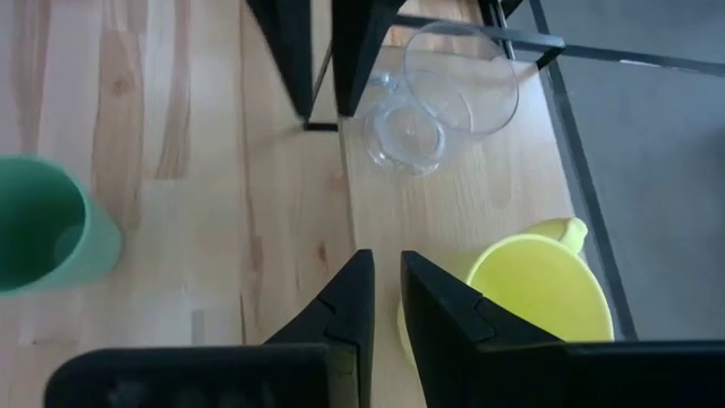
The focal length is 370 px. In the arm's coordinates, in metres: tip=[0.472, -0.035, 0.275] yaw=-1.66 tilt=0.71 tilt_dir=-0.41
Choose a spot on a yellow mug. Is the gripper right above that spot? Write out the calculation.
Yellow mug: at (529, 272)
Where the gripper would land: (298, 304)
Offset right in the picture ≈ 0.100 m
Offset up in the picture ≈ 0.009 m
Picture right, in the arm's axes = (cos(yaw), sin(yaw)) = (cos(-1.66), sin(-1.66)) = (-0.089, -0.996)
Picture up, in the arm's axes = (-sin(yaw), cos(yaw)) = (0.996, -0.089)
Move = offset right × picture right + offset up × picture up = 0.100 × (-0.089, -0.996) + 0.009 × (0.996, -0.089) = (0.000, -0.100) m
New position = tip + move = (0.472, -0.035) + (0.000, -0.100) = (0.472, -0.135) m
Distance to move = √(0.000² + (-0.100)²) = 0.100 m
Lined up (within 0.02 m)? 0.100 ≥ 0.02, so no
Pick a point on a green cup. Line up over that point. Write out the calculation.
Green cup: at (59, 231)
Where the gripper would land: (298, 304)
Offset right in the picture ≈ -0.214 m
Offset up in the picture ≈ 0.058 m
Picture right, in the arm's axes = (cos(yaw), sin(yaw)) = (cos(-1.66), sin(-1.66)) = (-0.089, -0.996)
Picture up, in the arm's axes = (-sin(yaw), cos(yaw)) = (0.996, -0.089)
Move = offset right × picture right + offset up × picture up = -0.214 × (-0.089, -0.996) + 0.058 × (0.996, -0.089) = (0.077, 0.208) m
New position = tip + move = (0.472, -0.035) + (0.077, 0.208) = (0.549, 0.173) m
Distance to move = √(0.077² + 0.208²) = 0.222 m
Lined up before moving (within 0.02 m)? 0.222 ≥ 0.02, so no
